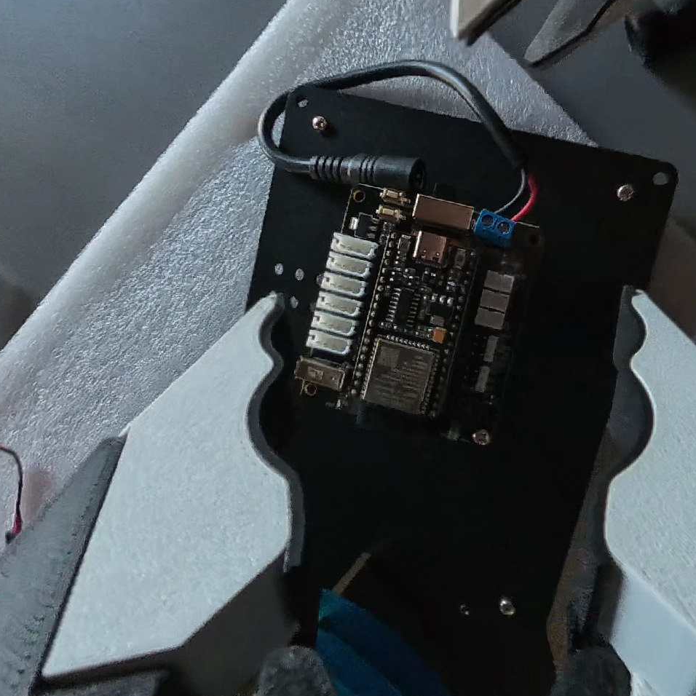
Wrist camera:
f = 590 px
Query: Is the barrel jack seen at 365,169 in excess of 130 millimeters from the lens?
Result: yes
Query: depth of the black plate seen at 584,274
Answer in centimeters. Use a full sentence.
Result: The black plate seen at 584,274 is at a depth of 17.4 centimeters.
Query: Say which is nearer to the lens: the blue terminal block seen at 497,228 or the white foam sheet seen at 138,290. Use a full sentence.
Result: Looking at the blue terminal block seen at 497,228 and the white foam sheet seen at 138,290, what sits nearer the lens is the blue terminal block.
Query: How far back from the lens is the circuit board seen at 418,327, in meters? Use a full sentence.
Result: The depth of the circuit board seen at 418,327 is 0.165 meters.
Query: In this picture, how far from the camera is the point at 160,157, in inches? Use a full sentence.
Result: In this image, the depth of the point at 160,157 is roughly 9.4 inches.
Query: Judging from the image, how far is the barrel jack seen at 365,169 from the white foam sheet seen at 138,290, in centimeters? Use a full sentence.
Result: The vector from the barrel jack seen at 365,169 to the white foam sheet seen at 138,290 has a length of 10.8 centimeters.
